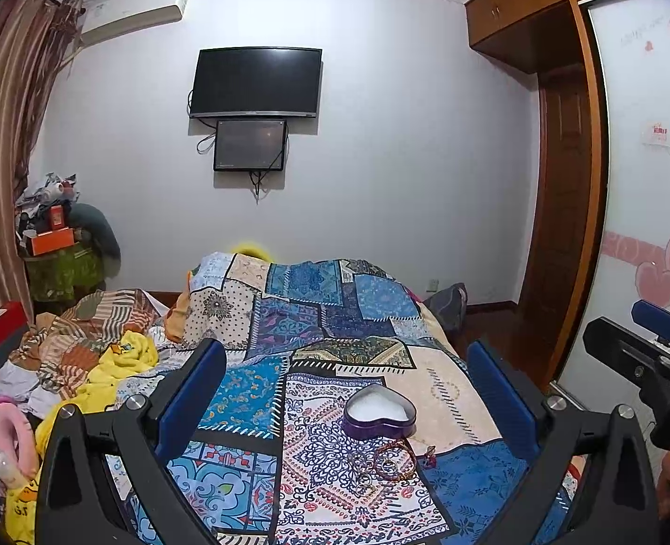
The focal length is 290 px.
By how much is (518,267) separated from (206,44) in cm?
285.4

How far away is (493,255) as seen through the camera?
199.4cm

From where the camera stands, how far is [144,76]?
3.929 ft

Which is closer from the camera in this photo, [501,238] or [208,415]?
[208,415]

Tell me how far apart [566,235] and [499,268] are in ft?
2.094

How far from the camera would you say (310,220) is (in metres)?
1.678

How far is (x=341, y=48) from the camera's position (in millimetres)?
1372

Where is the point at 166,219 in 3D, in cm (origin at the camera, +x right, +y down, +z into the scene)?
(-102.4, -30.5, 151.1)

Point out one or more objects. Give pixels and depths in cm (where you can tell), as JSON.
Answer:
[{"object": "purple heart-shaped tin", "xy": [379, 413], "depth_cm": 37.3}, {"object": "dark television", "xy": [255, 82], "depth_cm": 130.4}, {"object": "wardrobe door", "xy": [665, 192]}, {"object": "smaller screen", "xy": [249, 144], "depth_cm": 141.1}, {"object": "small red-and-purple trinket", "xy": [429, 454], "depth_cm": 30.6}, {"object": "yellow cloth", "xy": [123, 355], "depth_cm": 54.5}]

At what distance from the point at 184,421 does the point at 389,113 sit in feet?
6.011

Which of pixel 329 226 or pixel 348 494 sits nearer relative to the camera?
pixel 348 494

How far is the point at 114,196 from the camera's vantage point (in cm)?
139.1

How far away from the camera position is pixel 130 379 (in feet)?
1.374

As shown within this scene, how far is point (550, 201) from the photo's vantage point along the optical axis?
1674mm

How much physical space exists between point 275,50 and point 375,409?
1739 millimetres

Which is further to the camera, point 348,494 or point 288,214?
point 288,214

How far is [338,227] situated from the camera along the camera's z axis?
1722 millimetres

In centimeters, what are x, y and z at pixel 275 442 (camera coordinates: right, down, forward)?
(-8.0, 22.5, 32.9)
